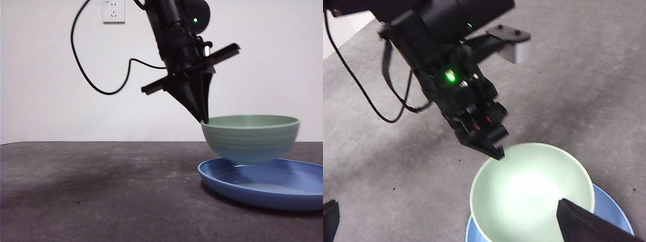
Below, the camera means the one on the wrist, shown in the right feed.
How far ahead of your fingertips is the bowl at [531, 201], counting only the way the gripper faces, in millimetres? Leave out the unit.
212

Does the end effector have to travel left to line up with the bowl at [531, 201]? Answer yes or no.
No

